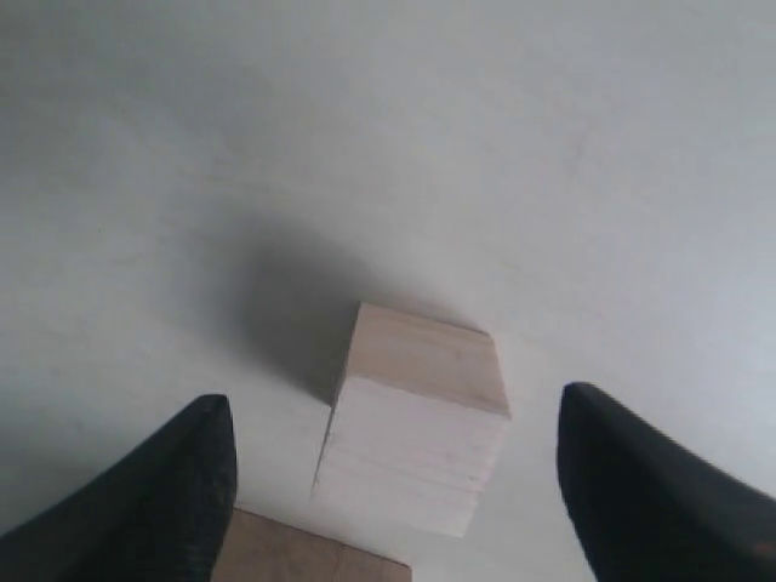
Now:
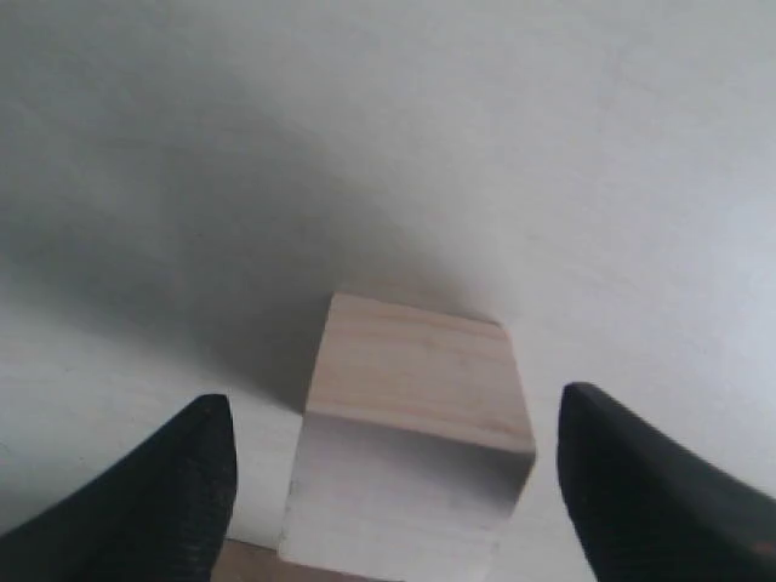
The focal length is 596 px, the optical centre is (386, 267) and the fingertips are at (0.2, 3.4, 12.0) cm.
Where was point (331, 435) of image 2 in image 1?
[363, 396]
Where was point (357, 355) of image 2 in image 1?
[380, 345]
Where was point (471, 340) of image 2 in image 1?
[464, 342]
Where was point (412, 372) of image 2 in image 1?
[421, 359]
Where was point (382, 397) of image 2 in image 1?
[400, 372]
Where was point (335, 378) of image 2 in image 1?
[365, 359]
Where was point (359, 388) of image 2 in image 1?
[383, 366]
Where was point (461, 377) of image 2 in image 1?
[457, 366]
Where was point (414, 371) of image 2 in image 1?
[422, 359]
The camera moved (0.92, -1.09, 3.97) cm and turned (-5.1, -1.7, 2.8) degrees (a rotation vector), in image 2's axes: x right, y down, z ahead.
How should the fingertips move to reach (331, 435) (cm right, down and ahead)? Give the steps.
Match in image 1: (363, 396)
Lens distortion: small
Corrected for the turn = (363, 396) rotated by (5.1, 1.7, -2.8) degrees = (386, 342)
Disparity in y = 342 - 435 = -93 px
Pixels from centre = 342 - 267 = 75 px
Depth = (focal length · move down - pixels from centre · move ahead) / disparity = (596 · (-1.09) - 75 · 3.97) / (-93) = (-649.64 - 297.75) / (-93) = -947.39 / (-93) = 10.2 cm
Right of the camera = (x - centre x) · depth / focal length = (331 - 386) · 10.2 / 596 = -0.9 cm
Down from the camera = (y - centre y) · depth / focal length = (435 - 267) · 10.2 / 596 = 2.9 cm
Offset = (right, down, depth) - fingertips = (-0.9, 2.9, 10.2) - (0.2, 3.4, 12.0) = (-1.1, -0.5, -1.8) cm
If I closed now, would that point be between the fingertips? maybe
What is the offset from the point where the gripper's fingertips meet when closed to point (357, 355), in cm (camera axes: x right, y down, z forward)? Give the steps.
Match in image 1: (380, 345)
Lens distortion: small
Corrected for the turn = (380, 345) rotated by (5.1, 1.7, -2.8) degrees = (400, 291)
Disparity in y = 291 - 355 = -64 px
Pixels from centre = 291 - 267 = 24 px
Depth = (focal length · move down - pixels from centre · move ahead) / disparity = (596 · (-1.09) - 24 · 3.97) / (-64) = (-649.64 - 95.28) / (-64) = -744.92 / (-64) = 11.6 cm
Right of the camera = (x - centre x) · depth / focal length = (357 - 386) · 11.6 / 596 = -0.6 cm
Down from the camera = (y - centre y) · depth / focal length = (355 - 267) · 11.6 / 596 = 1.7 cm
Offset = (right, down, depth) - fingertips = (-0.6, 1.7, 11.6) - (0.2, 3.4, 12.0) = (-0.8, -1.7, -0.4) cm
If I closed now, would that point be between the fingertips? maybe
